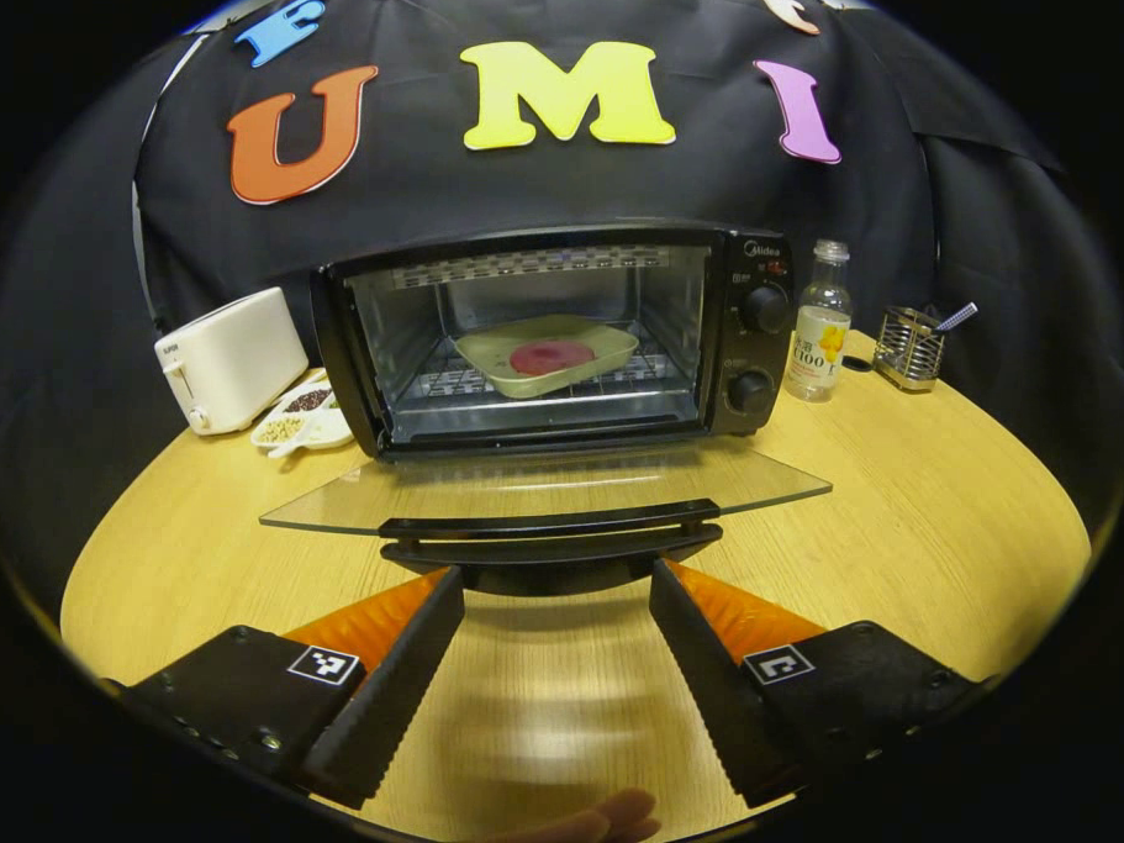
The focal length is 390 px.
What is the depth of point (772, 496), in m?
0.247
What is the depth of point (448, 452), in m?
0.295
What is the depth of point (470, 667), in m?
0.155
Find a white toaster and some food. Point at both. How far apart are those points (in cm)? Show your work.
White toaster: at (235, 359), depth ≈ 34.8 cm
Food: at (542, 357), depth ≈ 33.3 cm
Gap across the image ≈ 37.5 cm
Depth gap = 34.8 - 33.3 = 1.5 cm
Total distance = √(gap across the image² + depth gap²) = √(37.5² + 1.5²) = 37.5 cm
